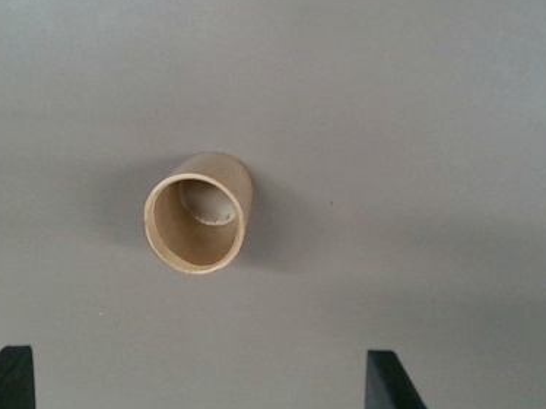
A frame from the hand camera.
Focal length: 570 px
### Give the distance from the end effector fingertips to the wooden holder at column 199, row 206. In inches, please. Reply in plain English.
The wooden holder at column 199, row 206 is located 15.3 in from the end effector's fingertips.

